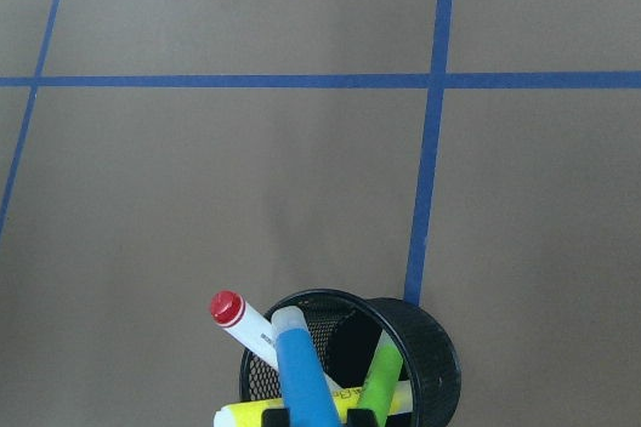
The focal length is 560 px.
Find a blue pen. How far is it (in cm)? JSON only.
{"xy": [308, 402], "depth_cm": 18.3}
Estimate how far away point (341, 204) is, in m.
0.374
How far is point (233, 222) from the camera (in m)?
0.412
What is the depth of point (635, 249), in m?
0.289
